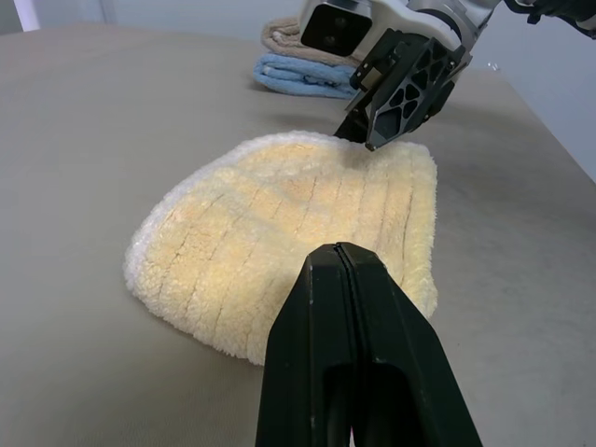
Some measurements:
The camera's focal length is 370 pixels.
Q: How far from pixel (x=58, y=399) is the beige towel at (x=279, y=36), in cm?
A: 37.3 cm
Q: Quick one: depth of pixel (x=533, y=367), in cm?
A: 14.5 cm
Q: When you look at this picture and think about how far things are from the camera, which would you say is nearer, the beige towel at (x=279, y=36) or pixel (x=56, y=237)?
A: Pixel (x=56, y=237)
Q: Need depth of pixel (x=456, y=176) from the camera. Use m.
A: 0.272 m
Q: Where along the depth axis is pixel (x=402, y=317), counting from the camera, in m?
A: 0.066 m
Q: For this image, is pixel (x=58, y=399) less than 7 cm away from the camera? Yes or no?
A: No
